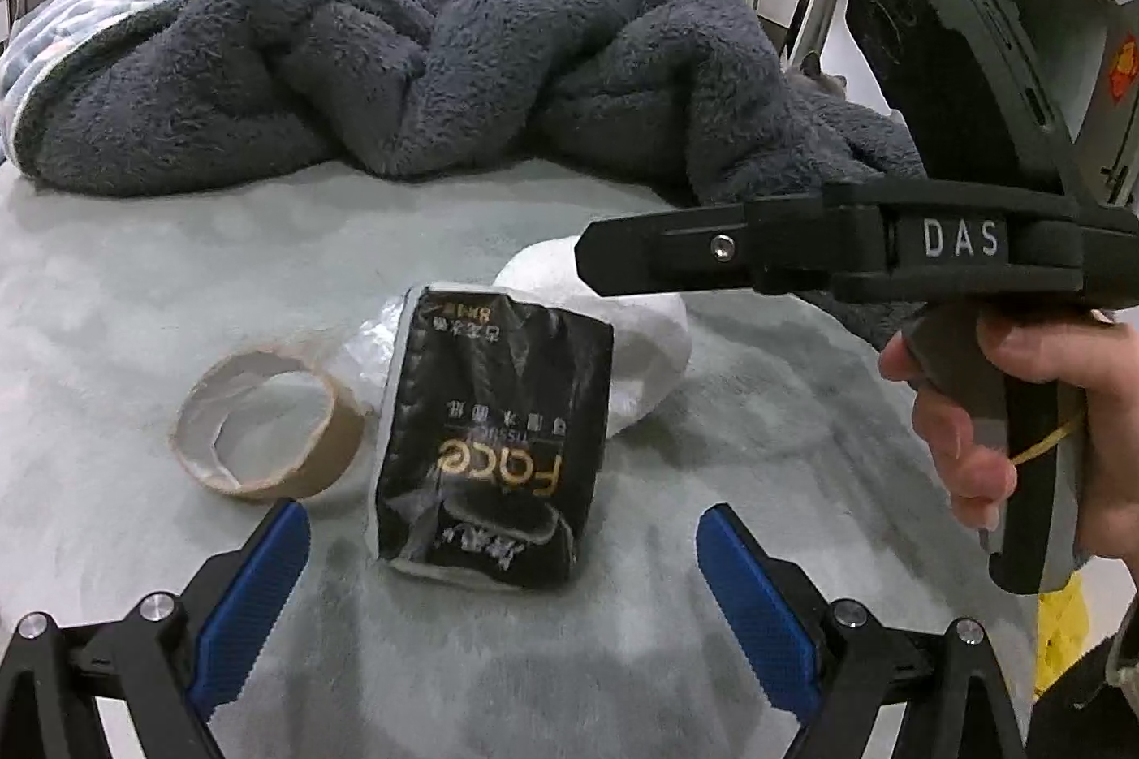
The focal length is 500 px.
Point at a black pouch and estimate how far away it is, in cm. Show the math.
Location: (493, 427)
Edges: (466, 584), (514, 298)
Span in pixels = sqrt((514 - 466)^2 + (584 - 298)^2) = 290 px
Physical span: about 7.4 cm
Distance = focal length * physical span / span in pixels = 500 * 7.4 / 290 = 12.8 cm
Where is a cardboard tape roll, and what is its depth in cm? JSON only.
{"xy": [325, 456], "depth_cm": 12.3}
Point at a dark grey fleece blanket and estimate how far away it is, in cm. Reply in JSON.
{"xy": [412, 60], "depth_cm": 27.1}
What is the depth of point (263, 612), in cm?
8.3
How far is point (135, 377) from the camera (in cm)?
15.3
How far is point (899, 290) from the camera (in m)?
0.063
